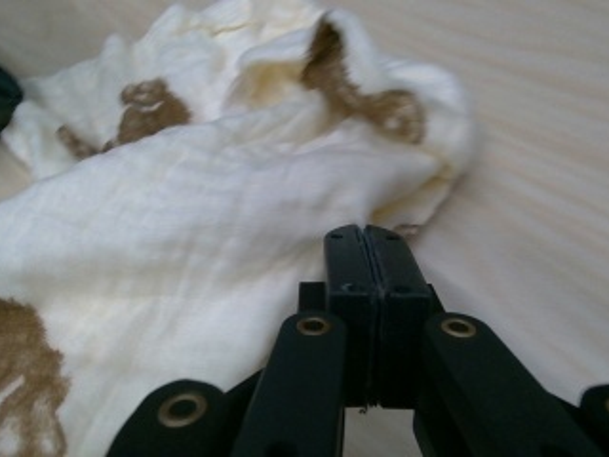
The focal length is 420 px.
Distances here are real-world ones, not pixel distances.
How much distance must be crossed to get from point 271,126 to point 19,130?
10.2 centimetres

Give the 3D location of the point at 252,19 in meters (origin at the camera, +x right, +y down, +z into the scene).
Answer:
(-0.024, -0.098, 0.194)

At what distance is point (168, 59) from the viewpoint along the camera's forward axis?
7.25 inches

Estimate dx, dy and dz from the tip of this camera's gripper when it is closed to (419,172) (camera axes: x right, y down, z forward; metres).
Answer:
(0.025, -0.025, 0.021)

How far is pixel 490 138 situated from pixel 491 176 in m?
0.018

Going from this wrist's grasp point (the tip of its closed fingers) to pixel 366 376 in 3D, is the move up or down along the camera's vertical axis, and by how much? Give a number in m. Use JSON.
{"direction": "down", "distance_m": 0.021}

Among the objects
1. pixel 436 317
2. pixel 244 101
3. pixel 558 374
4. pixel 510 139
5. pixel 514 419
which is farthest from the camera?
pixel 244 101

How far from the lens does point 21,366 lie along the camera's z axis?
0.108 m

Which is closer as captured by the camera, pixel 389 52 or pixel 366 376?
pixel 366 376

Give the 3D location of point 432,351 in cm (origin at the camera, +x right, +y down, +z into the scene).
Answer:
(2.0, 1.9, 6.4)

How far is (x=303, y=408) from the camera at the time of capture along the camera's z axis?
5.3cm

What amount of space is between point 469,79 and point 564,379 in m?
0.118

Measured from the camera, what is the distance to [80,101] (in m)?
0.180

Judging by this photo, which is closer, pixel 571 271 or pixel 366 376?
pixel 366 376

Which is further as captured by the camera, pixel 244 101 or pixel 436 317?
pixel 244 101

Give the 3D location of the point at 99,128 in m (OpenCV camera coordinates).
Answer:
(-0.084, -0.041, 0.172)

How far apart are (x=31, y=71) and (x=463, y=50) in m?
0.200

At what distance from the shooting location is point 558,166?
142mm

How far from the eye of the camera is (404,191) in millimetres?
131

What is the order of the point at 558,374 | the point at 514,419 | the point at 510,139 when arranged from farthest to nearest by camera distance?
the point at 510,139 → the point at 558,374 → the point at 514,419

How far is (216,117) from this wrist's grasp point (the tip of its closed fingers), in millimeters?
91

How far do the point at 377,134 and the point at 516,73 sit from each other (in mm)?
71

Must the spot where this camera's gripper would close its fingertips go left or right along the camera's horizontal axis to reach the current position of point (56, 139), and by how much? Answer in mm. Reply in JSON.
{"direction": "left", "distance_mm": 112}

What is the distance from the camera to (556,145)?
146 millimetres

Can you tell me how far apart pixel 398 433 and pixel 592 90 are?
0.487 ft

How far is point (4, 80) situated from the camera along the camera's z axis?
17.0 centimetres

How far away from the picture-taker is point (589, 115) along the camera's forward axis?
15.1 cm
